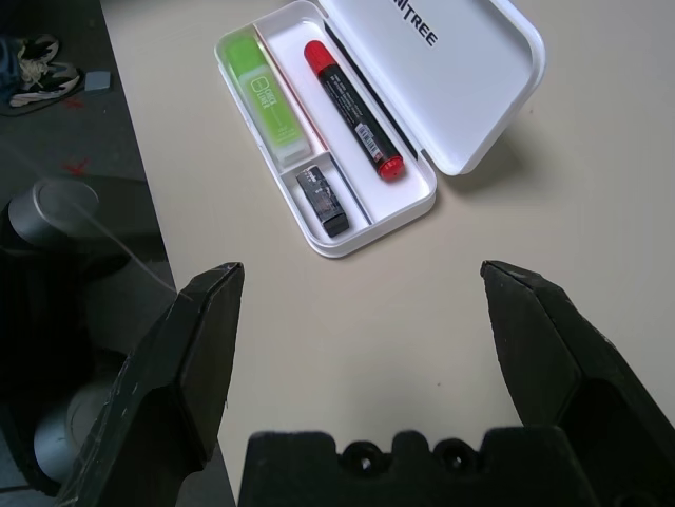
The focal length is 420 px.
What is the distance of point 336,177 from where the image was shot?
0.867 feet

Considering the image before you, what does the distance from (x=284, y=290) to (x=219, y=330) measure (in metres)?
0.145

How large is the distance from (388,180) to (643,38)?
196mm

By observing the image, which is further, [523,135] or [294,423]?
[523,135]

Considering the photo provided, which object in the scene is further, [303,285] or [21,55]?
[21,55]

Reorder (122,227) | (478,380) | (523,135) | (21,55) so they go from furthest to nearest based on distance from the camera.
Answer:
(21,55), (122,227), (523,135), (478,380)

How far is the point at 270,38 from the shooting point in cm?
31.2

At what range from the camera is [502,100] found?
192mm

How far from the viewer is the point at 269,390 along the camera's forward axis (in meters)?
0.225

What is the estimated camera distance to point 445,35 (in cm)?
22.0

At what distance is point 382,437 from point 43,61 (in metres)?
1.731

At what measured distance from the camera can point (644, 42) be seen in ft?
0.888

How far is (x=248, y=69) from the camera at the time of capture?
0.985ft

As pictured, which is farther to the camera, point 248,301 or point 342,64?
point 342,64

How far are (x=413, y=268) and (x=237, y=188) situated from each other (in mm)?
124

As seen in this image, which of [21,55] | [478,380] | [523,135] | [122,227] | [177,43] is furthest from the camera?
[21,55]

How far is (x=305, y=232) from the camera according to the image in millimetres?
247

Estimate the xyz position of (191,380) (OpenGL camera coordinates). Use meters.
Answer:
(-0.026, -0.024, -0.078)

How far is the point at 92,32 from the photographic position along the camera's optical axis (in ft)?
4.984

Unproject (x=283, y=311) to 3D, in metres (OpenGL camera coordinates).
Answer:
(-0.028, -0.033, -0.240)

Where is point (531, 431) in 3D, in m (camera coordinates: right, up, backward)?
(0.031, -0.027, -0.063)

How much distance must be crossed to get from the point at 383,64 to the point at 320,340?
0.600 ft

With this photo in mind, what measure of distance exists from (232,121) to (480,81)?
167 mm
